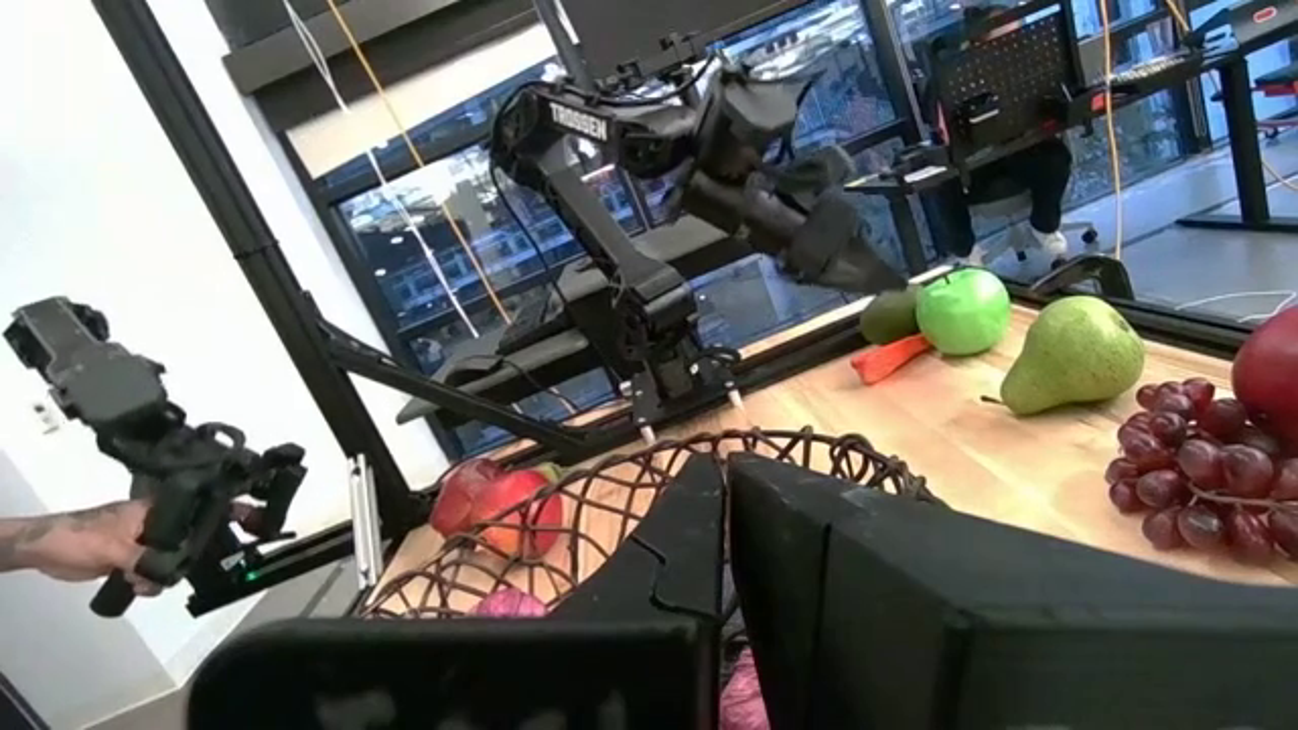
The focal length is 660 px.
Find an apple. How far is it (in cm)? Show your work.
Position in the image: (962, 311)
Edges: (963, 268), (963, 353)
Size in pixels = 353 − 268 = 85 px
Physical size ≈ 8.0 cm
Distance = focal length × physical size ÷ size in pixels = 660 × 8.0 ÷ 85 = 62.1 cm
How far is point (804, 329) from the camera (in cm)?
85.7
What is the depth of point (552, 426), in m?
0.76
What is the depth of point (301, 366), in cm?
71.0
